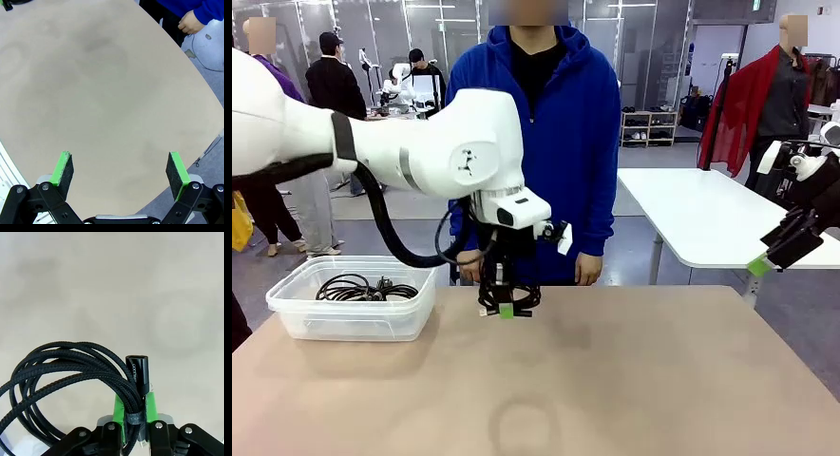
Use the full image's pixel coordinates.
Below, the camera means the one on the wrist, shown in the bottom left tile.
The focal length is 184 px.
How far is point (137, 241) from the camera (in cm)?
26.0
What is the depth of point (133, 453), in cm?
42.0
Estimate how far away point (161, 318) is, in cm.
30.8
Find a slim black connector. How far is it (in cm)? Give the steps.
Position in the image: (140, 372)
Opposite edges: (136, 355), (138, 392)
Span in the image = sqrt((138 - 136)^2 + (392 - 355)^2) = 37 px
Physical span ≈ 2.8 cm
Distance from the camera = focal length * physical span / span in the image = 184 * 2.8 / 37 = 13.9 cm
